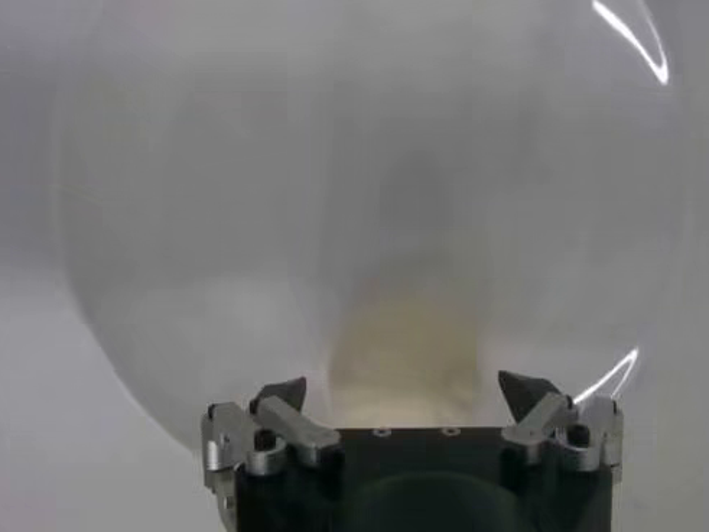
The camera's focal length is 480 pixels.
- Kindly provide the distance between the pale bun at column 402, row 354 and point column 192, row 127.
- 6.1 inches
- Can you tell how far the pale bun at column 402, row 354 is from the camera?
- 10.0 inches
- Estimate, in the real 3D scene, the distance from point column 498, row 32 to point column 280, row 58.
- 4.4 inches
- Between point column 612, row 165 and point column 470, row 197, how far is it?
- 3.2 inches
